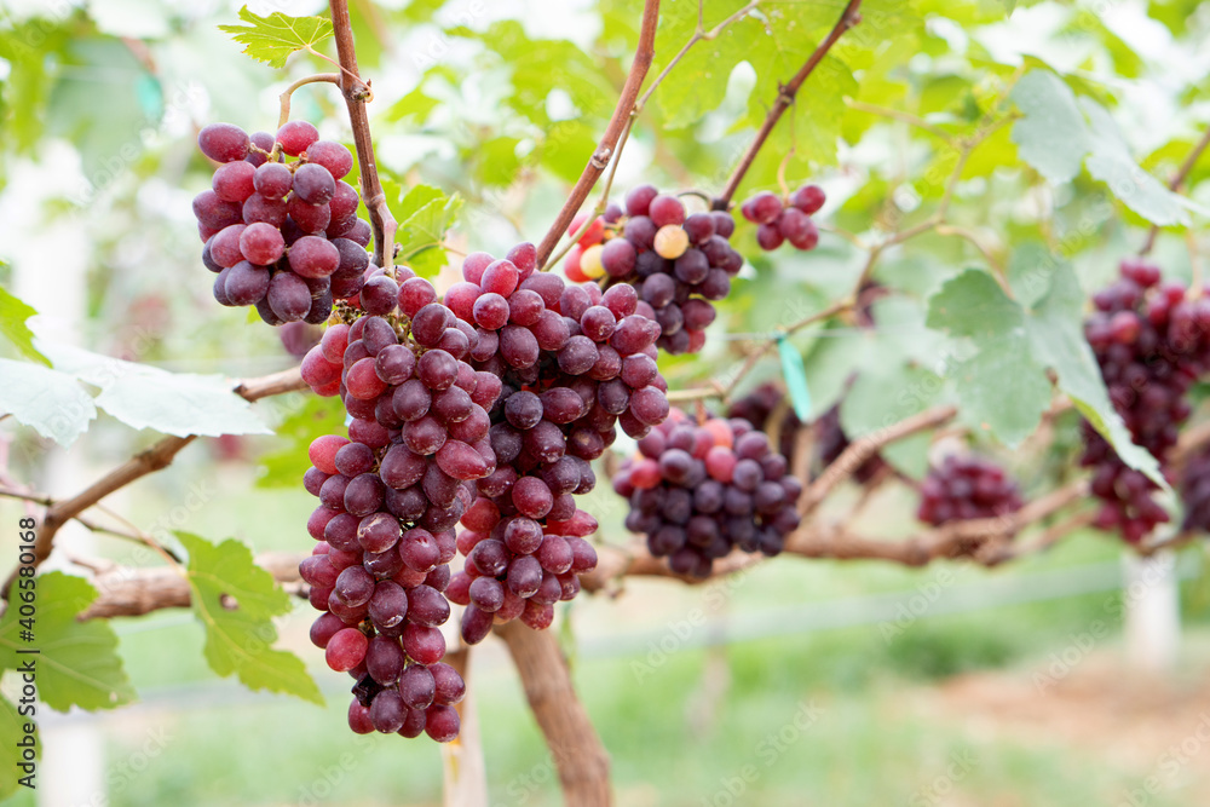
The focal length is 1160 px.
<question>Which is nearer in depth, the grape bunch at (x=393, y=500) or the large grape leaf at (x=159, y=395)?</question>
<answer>the grape bunch</answer>
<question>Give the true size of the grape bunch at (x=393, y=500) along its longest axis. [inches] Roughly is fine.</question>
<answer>roughly 8in</answer>
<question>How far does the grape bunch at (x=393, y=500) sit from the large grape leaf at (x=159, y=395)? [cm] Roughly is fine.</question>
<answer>roughly 21cm</answer>
